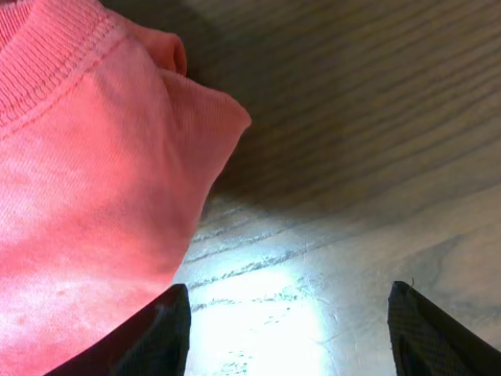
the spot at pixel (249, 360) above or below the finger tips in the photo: below
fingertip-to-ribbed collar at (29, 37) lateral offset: left: 3 inches
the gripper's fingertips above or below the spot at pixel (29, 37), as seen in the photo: below
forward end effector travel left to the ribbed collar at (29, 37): 1 inch
